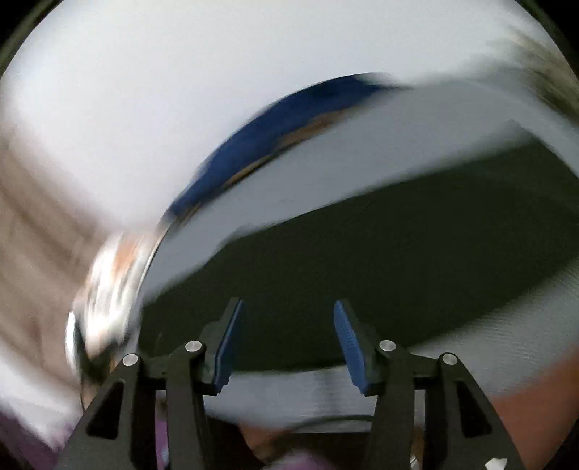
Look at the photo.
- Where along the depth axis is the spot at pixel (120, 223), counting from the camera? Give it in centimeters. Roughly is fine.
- It's 96 cm away.
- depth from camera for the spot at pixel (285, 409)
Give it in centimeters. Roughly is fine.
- About 16 cm from the camera.
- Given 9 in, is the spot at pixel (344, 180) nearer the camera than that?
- no
